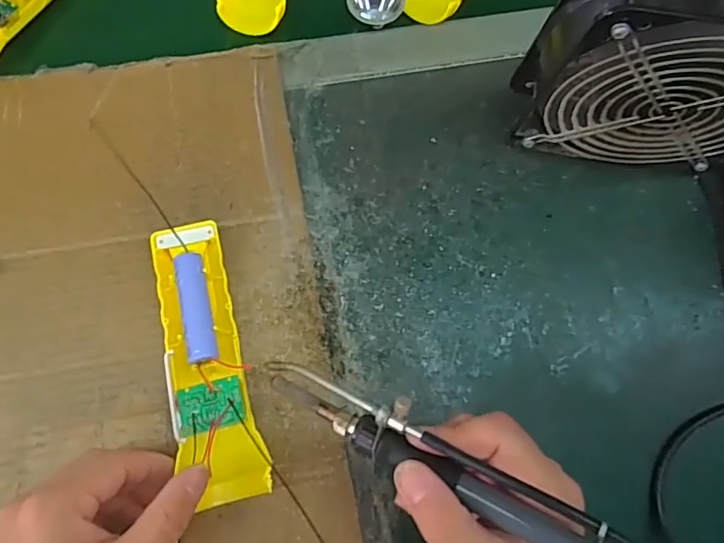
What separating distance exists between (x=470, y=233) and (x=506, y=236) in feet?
0.081

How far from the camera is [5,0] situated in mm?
359

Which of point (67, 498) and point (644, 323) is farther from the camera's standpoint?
point (644, 323)

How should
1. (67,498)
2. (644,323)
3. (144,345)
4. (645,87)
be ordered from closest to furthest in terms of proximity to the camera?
(67,498), (645,87), (144,345), (644,323)

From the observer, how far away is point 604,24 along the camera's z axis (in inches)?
10.33

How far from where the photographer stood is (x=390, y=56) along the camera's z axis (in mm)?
397

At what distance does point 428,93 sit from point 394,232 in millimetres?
107

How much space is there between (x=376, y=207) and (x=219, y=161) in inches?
4.42

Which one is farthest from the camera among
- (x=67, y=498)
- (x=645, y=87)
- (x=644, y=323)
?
(x=644, y=323)

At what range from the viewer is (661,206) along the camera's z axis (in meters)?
0.384

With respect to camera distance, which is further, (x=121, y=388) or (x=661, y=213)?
(x=661, y=213)

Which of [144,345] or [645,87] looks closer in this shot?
[645,87]

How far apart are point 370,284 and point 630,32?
0.666 feet

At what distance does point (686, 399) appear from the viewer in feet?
1.192

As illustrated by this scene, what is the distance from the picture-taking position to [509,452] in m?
0.258

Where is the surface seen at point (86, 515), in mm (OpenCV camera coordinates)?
(-124, 108, 251)

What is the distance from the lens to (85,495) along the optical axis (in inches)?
9.97

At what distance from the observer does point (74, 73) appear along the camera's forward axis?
0.368m

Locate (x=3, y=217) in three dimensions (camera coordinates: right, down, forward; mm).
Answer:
(-235, -35, 343)

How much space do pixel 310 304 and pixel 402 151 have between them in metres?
0.127

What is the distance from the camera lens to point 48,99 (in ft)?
1.180

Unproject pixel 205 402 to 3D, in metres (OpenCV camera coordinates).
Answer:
(-0.087, 0.072, 0.310)

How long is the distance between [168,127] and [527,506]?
306mm
